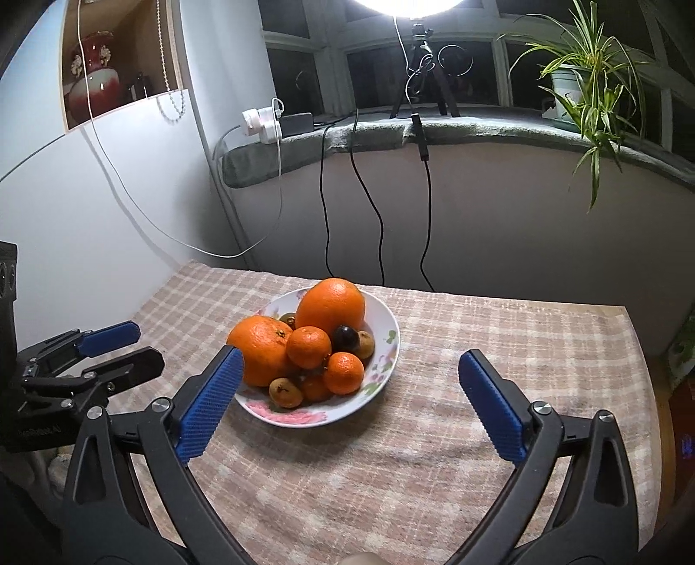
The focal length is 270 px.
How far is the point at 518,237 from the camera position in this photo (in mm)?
359

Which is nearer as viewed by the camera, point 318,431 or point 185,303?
point 318,431

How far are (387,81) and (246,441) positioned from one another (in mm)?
1263

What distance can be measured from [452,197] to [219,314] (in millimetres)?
393

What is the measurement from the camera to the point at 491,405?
0.252ft

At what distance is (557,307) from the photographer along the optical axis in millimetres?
259

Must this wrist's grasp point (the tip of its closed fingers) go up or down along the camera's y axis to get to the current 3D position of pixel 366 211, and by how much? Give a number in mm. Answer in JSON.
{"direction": "up", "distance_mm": 145}

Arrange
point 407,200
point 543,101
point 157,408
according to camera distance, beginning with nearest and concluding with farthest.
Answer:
1. point 157,408
2. point 407,200
3. point 543,101

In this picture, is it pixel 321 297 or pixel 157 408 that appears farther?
pixel 321 297

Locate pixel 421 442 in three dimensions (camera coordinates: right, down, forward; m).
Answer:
(0.059, 0.137, 0.182)

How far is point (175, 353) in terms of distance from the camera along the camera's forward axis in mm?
311

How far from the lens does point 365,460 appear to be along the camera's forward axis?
0.18 meters

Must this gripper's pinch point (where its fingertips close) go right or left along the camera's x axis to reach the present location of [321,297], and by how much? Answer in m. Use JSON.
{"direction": "left", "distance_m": 0.027}

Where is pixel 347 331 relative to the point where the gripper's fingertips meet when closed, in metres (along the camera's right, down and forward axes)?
(-0.003, 0.013, 0.100)

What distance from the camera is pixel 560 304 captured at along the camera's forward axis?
261mm

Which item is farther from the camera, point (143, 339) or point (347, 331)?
point (143, 339)

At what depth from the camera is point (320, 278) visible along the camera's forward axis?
0.60 meters

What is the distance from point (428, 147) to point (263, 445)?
41.6 cm

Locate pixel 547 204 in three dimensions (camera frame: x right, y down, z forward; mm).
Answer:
(292, -105, 307)

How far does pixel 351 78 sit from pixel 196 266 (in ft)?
3.42

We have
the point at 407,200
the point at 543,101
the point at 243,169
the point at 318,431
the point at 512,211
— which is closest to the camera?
the point at 318,431

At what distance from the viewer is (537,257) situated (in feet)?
1.18

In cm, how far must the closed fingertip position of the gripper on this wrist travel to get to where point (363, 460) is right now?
12.6

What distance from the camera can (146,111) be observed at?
35.4cm

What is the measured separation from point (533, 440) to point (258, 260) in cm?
69.2

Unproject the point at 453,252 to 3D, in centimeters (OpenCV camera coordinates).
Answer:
(17.5, -3.7, 42.5)

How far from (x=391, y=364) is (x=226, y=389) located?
6.11 inches
